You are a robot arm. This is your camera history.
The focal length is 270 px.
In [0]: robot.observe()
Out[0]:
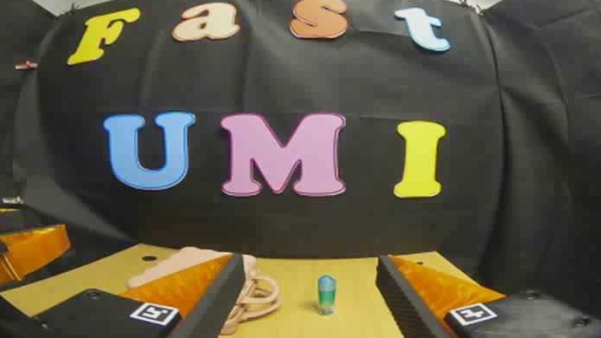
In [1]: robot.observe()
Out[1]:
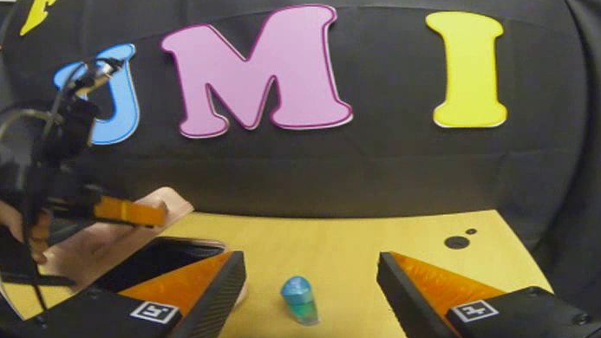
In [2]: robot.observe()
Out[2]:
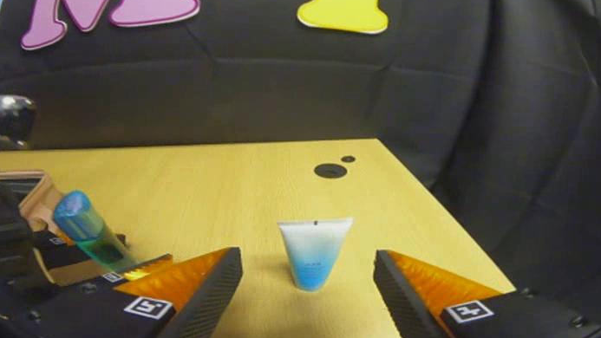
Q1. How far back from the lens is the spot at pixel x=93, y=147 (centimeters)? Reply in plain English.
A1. The spot at pixel x=93, y=147 appears at a camera distance of 47.0 cm.

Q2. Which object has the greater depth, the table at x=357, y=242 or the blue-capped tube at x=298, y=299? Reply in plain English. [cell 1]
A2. Looking at the table at x=357, y=242 and the blue-capped tube at x=298, y=299, the one further back is the table.

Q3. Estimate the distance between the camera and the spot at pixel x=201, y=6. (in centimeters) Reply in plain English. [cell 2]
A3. The spot at pixel x=201, y=6 is at a depth of 31.9 cm.

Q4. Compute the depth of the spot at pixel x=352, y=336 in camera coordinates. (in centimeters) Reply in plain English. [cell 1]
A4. Seen from the camera, the spot at pixel x=352, y=336 lies at a depth of 28.7 cm.

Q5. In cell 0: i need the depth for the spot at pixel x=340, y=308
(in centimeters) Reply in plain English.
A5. The distance between the camera and the spot at pixel x=340, y=308 comes out to 53.4 cm.

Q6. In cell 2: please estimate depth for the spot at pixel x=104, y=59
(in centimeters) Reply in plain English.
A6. The range from the camera to the spot at pixel x=104, y=59 is 33.0 cm.

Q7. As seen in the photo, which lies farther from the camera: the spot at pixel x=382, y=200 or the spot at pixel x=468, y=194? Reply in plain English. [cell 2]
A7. Between the spot at pixel x=382, y=200 and the spot at pixel x=468, y=194, the one lying at greater depth is the spot at pixel x=468, y=194.

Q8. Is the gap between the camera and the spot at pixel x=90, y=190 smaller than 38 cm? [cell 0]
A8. No.

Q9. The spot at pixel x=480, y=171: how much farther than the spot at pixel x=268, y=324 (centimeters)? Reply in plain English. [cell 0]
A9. Relative to the camera, the spot at pixel x=480, y=171 is deeper than the spot at pixel x=268, y=324 by 30.7 cm.

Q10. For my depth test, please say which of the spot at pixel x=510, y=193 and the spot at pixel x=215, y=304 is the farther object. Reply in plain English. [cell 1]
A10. Comparing the spot at pixel x=510, y=193 with the spot at pixel x=215, y=304, the object at greater depth is the spot at pixel x=510, y=193.

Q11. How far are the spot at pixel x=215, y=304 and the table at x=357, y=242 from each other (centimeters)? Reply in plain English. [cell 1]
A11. Measured point to point, the spot at pixel x=215, y=304 and the table at x=357, y=242 are 48.0 cm apart.

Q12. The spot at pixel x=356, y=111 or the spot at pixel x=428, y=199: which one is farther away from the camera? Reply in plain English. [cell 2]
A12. Of the spot at pixel x=356, y=111 and the spot at pixel x=428, y=199, the camera is farther from the spot at pixel x=356, y=111.

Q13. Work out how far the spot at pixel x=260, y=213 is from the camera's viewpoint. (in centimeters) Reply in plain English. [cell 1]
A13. The spot at pixel x=260, y=213 sits 66.3 cm from the camera.

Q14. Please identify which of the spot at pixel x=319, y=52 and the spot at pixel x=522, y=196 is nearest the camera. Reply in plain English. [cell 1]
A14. Measured from the camera, the closer of the spot at pixel x=319, y=52 and the spot at pixel x=522, y=196 is the spot at pixel x=319, y=52.

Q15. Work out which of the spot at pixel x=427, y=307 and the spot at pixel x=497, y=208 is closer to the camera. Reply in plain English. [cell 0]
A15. For the spot at pixel x=427, y=307 versus the spot at pixel x=497, y=208, closer to the camera is the spot at pixel x=427, y=307.

